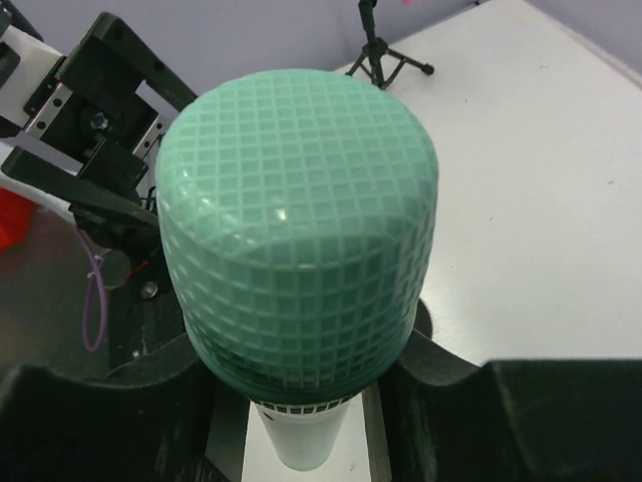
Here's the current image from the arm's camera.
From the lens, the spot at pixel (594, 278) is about 0.44 m away.
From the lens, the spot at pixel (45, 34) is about 0.64 m away.
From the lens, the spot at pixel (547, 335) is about 0.42 m away.
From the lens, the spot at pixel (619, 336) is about 0.40 m away.
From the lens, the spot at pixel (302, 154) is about 0.06 m away.
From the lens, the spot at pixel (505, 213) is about 0.51 m away.
